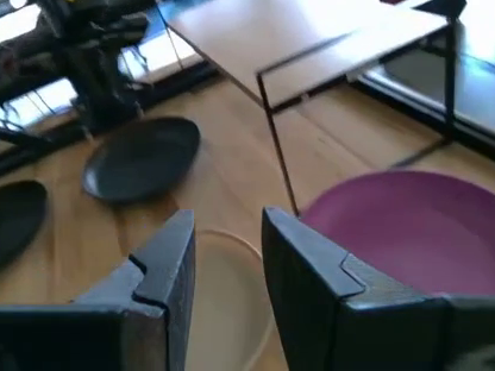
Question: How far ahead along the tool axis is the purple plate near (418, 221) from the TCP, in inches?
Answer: 9.1

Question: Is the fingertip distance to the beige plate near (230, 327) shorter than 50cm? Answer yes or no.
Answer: Yes.

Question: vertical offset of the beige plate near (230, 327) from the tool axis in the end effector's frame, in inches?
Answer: 8.5 down

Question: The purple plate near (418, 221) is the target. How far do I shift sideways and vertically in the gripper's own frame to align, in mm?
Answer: 208 to the right / 133 down

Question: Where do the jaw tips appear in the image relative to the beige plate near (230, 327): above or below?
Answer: Above.

